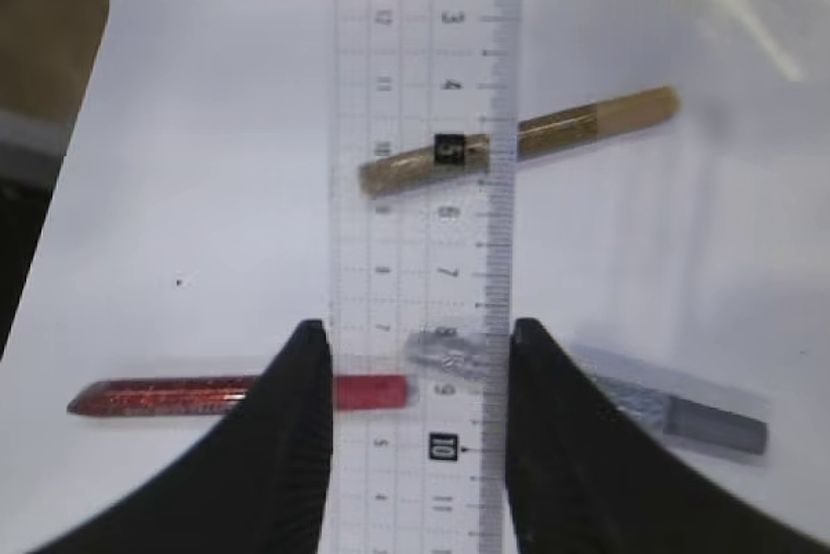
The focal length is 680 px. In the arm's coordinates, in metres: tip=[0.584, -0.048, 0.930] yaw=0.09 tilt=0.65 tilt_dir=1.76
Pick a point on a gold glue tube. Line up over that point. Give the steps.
Gold glue tube: pixel (593, 122)
Where the gripper would land: (416, 338)
Error right in the picture ≈ 0.064 m
Error up in the picture ≈ 0.085 m
Picture right, in the arm's axes = (cos(yaw), sin(yaw)) = (cos(0.09), sin(0.09)) = (0.996, 0.090)
Picture up, in the arm's axes = (-sin(yaw), cos(yaw)) = (-0.090, 0.996)
Move = error right * picture right + error up * picture up = 0.064 * (0.996, 0.090) + 0.085 * (-0.090, 0.996) = (0.056, 0.090) m
Target = tip + move = (0.584, -0.048) + (0.056, 0.090) = (0.640, 0.042) m
Distance to move = sqrt(0.056^2 + 0.090^2) = 0.106 m
Lined up to begin with (within 0.02 m)? 0.106 >= 0.02, so no
